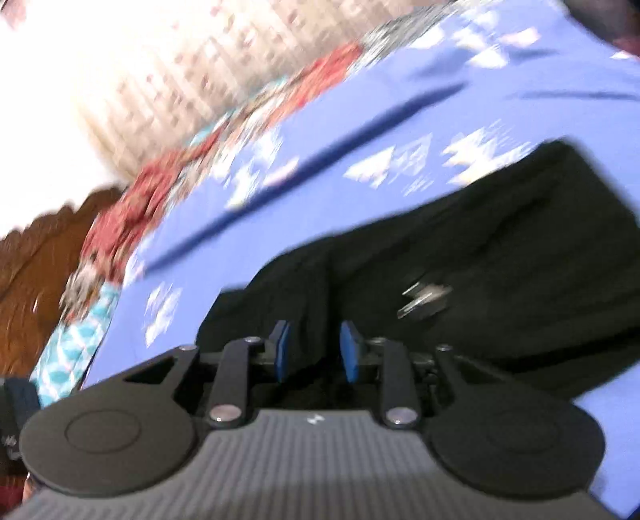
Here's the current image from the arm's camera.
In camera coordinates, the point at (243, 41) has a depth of 88.2 cm.
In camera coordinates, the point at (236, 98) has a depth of 105.0 cm.
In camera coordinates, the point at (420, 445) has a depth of 4.9 cm.
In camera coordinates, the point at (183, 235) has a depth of 52.5 cm.
